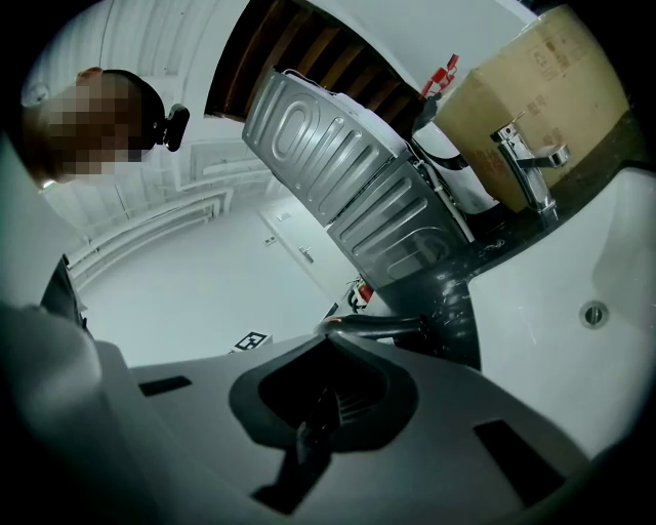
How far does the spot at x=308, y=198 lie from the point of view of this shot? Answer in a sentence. The range from the camera to the spot at x=308, y=198 is 2.5 ft.
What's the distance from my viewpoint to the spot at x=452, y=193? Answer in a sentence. The spot at x=452, y=193 lies at roughly 3.3 ft from the camera.
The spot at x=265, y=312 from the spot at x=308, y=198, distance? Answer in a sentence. A string stretched from the spot at x=265, y=312 to the spot at x=308, y=198 would measure 5.5 ft.
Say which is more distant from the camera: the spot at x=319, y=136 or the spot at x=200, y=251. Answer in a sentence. Checking the spot at x=319, y=136 against the spot at x=200, y=251, the farther from the camera turns out to be the spot at x=200, y=251.
